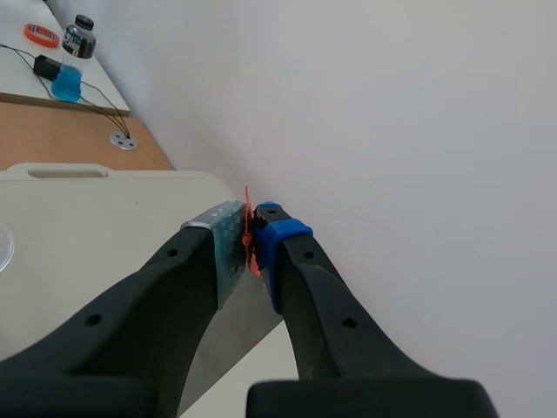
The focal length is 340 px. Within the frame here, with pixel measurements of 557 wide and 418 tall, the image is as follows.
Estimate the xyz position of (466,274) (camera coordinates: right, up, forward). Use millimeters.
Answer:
(296, -110, 548)

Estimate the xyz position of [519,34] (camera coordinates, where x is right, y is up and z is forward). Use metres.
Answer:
(0.332, 0.244, 0.475)

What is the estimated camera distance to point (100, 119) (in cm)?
93.8

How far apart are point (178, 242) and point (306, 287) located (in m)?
0.040

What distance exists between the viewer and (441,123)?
0.546m

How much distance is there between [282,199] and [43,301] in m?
0.493

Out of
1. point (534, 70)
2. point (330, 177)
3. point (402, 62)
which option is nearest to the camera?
point (534, 70)

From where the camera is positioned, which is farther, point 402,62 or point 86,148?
point 86,148

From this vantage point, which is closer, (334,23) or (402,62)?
(402,62)

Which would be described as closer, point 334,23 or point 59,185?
point 59,185

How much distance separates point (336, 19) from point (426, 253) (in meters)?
0.457

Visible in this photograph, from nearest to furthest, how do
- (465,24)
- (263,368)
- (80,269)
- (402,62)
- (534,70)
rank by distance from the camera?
(80,269)
(263,368)
(534,70)
(465,24)
(402,62)

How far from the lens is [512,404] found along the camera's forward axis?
529 mm

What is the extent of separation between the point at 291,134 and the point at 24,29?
92.2 centimetres

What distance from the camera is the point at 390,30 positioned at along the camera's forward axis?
0.576 metres

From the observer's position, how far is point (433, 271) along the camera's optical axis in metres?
0.578

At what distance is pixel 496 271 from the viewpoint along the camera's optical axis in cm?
52.4

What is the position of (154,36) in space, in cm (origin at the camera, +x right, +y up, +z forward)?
(-37.0, 48.9, 96.4)

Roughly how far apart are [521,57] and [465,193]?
207 mm

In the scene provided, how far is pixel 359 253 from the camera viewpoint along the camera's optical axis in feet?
2.158

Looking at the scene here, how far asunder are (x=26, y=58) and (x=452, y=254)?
1.160 metres

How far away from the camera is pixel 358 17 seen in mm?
607

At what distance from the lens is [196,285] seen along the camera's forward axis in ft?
0.305
